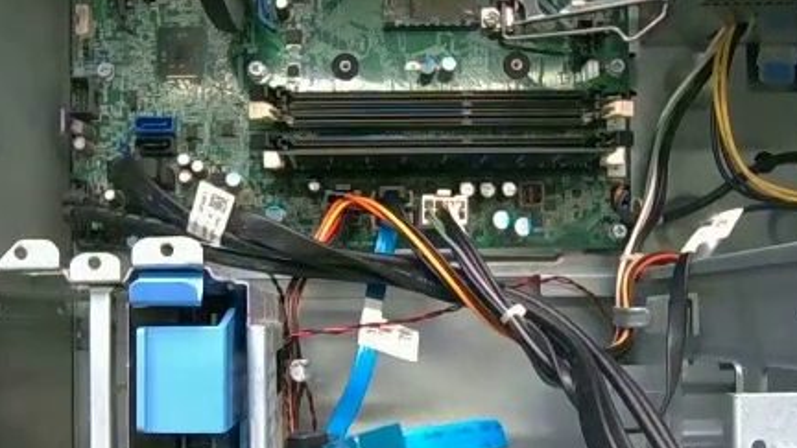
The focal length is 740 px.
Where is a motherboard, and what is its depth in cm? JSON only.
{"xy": [290, 41], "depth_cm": 31.8}
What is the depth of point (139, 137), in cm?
31.4
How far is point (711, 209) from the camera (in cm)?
32.8
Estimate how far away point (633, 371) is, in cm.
28.3
